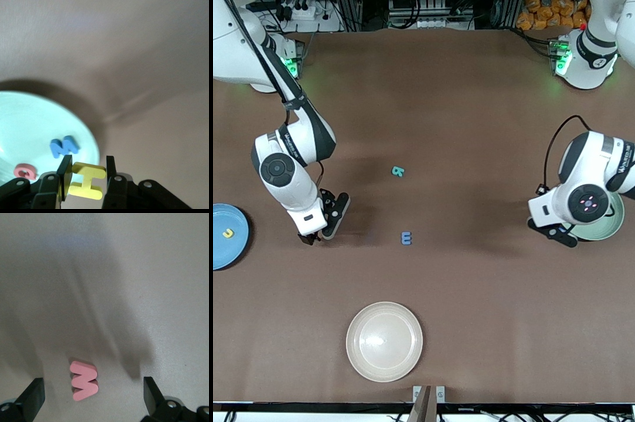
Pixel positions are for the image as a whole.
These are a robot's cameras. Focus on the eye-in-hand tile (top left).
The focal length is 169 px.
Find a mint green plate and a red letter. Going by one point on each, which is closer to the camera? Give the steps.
Mint green plate: pixel (6, 126), depth ≈ 22.6 cm
Red letter: pixel (24, 170), depth ≈ 27.2 cm
Comparison: 22.6 < 27.2
Closer to the camera: mint green plate
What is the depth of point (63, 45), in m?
0.177
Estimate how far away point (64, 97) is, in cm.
20.9
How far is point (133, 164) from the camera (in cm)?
27.7
